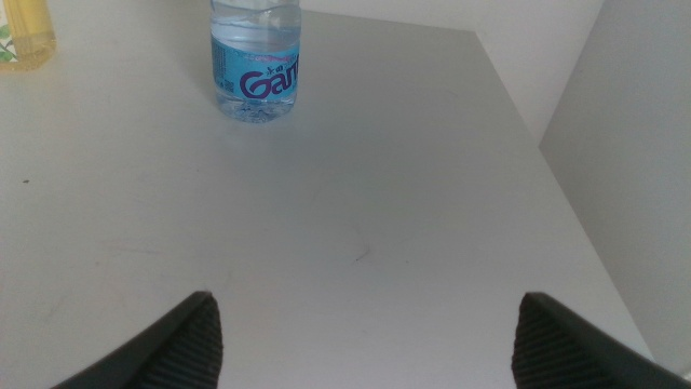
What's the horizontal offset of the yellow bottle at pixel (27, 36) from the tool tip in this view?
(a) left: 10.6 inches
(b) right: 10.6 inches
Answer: a
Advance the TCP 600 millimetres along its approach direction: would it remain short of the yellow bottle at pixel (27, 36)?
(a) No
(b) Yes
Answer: a
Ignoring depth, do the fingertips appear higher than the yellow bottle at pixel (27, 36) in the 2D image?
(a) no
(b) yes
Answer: a
